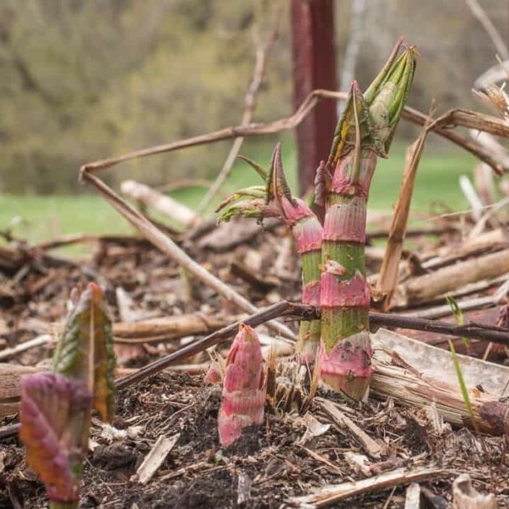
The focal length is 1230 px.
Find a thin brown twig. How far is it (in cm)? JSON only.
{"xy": [285, 127], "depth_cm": 60.0}
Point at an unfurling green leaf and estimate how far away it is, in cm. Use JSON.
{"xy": [88, 348], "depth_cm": 39.4}
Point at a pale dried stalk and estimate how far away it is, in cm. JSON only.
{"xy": [399, 224], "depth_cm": 59.1}
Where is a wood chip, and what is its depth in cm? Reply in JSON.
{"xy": [364, 487], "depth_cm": 44.5}
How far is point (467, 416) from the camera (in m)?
0.504
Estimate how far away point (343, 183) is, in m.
0.478
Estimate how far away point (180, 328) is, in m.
0.701
